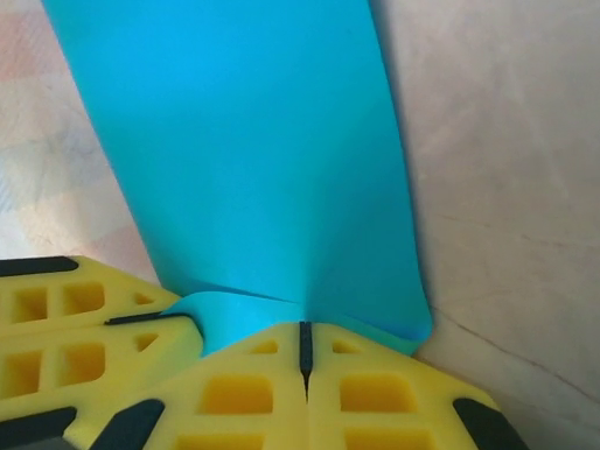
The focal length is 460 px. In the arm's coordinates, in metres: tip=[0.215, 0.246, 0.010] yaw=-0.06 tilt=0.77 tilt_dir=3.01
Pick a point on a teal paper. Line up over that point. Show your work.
Teal paper: pixel (210, 16)
Going straight down, the gripper lands at: (317, 341)
Error right in the image ≈ -0.025 m
Error up in the image ≈ 0.063 m
Image right, in the arm's axes = (cos(yaw), sin(yaw)) = (cos(-0.06), sin(-0.06)) = (0.998, -0.060)
Image up, in the arm's axes = (-sin(yaw), cos(yaw)) = (0.060, 0.998)
Move = error right × image right + error up × image up = -0.025 × (0.998, -0.060) + 0.063 × (0.060, 0.998) = (-0.021, 0.064) m
New position = tip + move = (0.215, 0.246) + (-0.021, 0.064) = (0.194, 0.310) m
Length of the move = √((-0.021)² + 0.064²) = 0.067 m
Lined up before the move (within 0.02 m)? 0.067 ≥ 0.02, so no
